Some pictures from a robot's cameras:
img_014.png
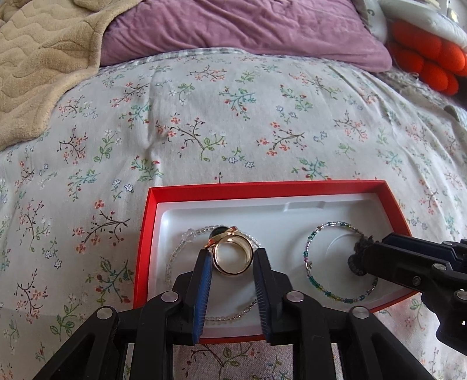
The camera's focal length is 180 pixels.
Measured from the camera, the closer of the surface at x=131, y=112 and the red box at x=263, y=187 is the red box at x=263, y=187.
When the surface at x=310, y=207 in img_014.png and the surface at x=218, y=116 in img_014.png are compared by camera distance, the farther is the surface at x=218, y=116 in img_014.png.
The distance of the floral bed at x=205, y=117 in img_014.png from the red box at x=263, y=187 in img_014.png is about 14.6 cm.
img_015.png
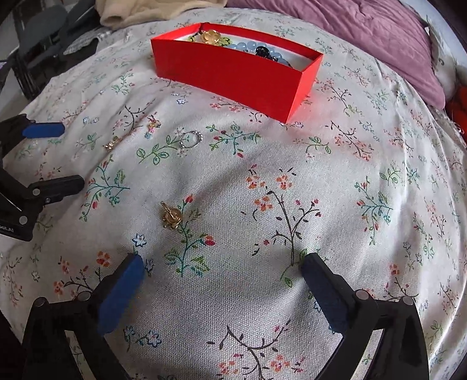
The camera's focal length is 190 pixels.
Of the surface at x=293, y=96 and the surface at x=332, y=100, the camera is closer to the surface at x=293, y=96.
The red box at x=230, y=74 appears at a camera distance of 15.5 cm.
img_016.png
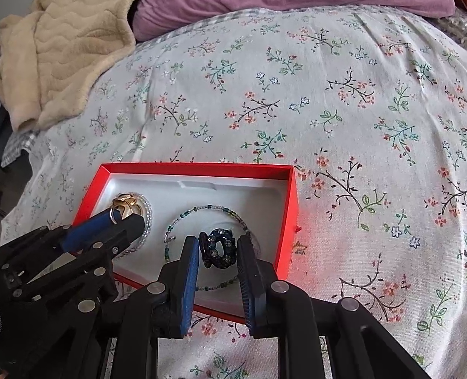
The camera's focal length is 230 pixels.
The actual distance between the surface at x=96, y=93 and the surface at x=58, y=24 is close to 47.6 cm.
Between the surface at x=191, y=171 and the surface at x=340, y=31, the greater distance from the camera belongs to the surface at x=340, y=31.
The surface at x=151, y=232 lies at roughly 17.0 cm from the camera.
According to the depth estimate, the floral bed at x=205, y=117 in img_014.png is 24.2 cm from the camera.
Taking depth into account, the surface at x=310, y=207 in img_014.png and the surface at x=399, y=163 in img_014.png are 19.6 cm apart.
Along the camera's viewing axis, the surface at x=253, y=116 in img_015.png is 16.8 cm out.
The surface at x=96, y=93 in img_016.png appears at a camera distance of 38.2 cm.
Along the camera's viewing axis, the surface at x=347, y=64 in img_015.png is 24.6 cm out.
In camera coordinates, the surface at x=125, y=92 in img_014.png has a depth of 25.8 cm.
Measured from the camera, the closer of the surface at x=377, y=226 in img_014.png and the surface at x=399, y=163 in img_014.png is the surface at x=377, y=226 in img_014.png.
